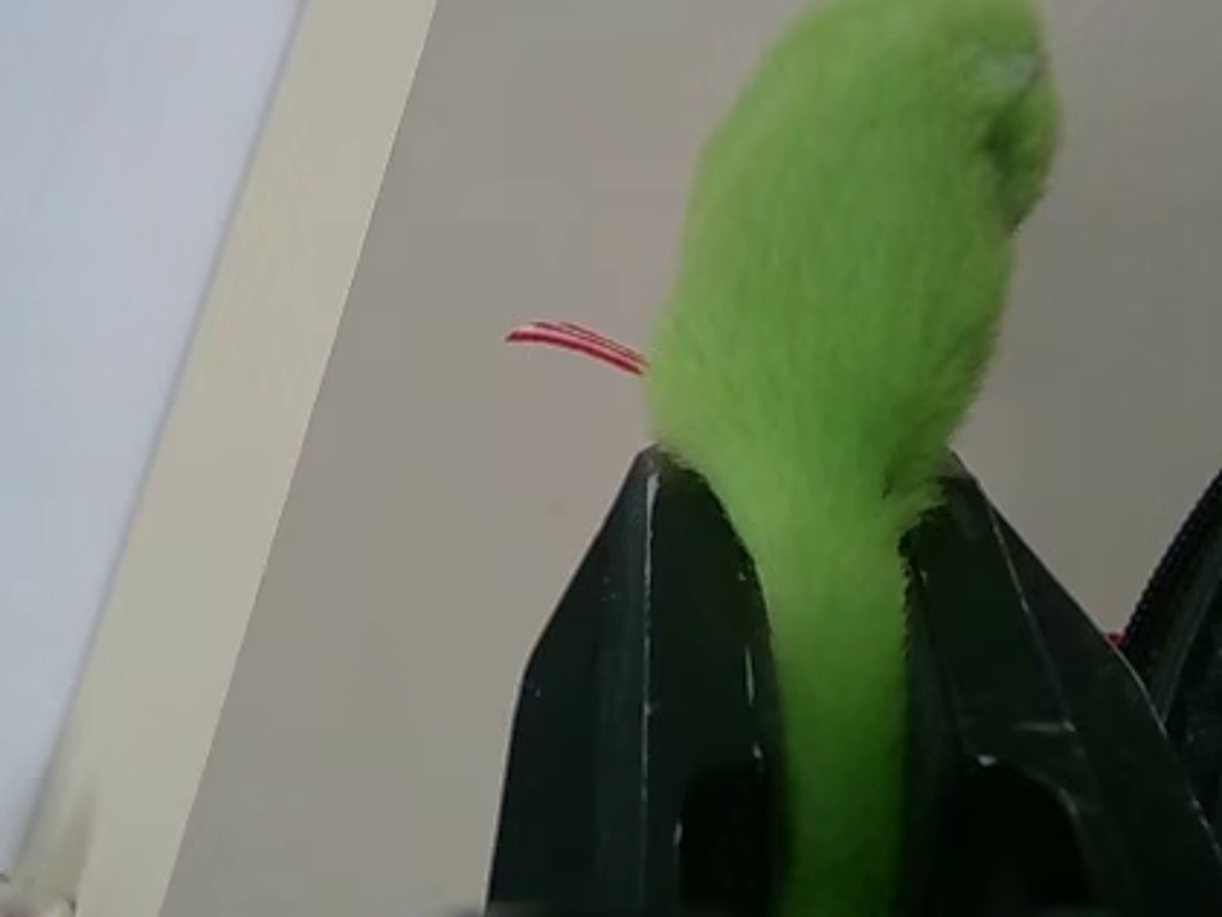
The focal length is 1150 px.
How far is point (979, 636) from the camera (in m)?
0.065
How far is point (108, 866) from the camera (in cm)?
45.1
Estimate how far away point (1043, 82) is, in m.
0.081
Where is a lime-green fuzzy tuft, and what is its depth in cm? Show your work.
Location: (872, 216)
Edge pixels: (651, 434), (938, 495)
Size in pixels = √((938 − 651)² + (495 − 434)²) = 293 px
True size ≈ 1.9 cm
Distance from the camera = focal length × true size / size in pixels = 1150 × 1.9 / 293 = 7.5 cm
